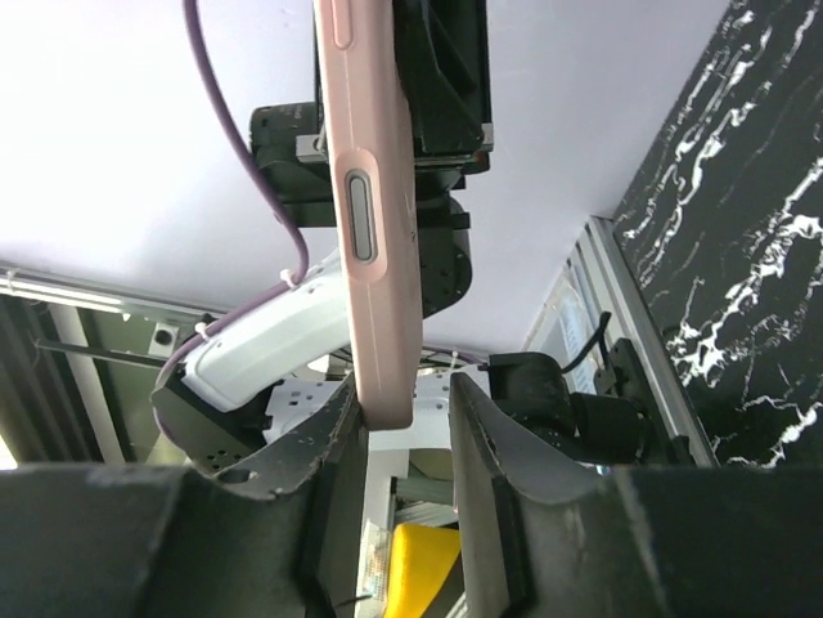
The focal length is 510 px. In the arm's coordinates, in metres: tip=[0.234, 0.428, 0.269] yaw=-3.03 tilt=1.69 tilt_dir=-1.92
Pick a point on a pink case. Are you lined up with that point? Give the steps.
Pink case: pixel (367, 119)
Going straight down, the gripper lands: right of the image
Offset right in the image ≈ 0.069 m, ignoring height (the point only appears left of the landing spot because of the viewpoint)
Offset up in the image ≈ -0.025 m
Image right, in the arm's axes = (cos(yaw), sin(yaw)) = (cos(-3.03), sin(-3.03)) = (-0.994, -0.111)
Image up, in the arm's axes = (-sin(yaw), cos(yaw)) = (0.111, -0.994)
Move = offset right × image right + offset up × image up = 0.069 × (-0.994, -0.111) + (-0.025) × (0.111, -0.994) = (-0.071, 0.017) m
New position = tip + move = (0.234, 0.428) + (-0.071, 0.017) = (0.163, 0.445) m
Length of the move = √((-0.071)² + 0.017²) = 0.073 m
Lined up (within 0.02 m)? 0.073 ≥ 0.02, so no
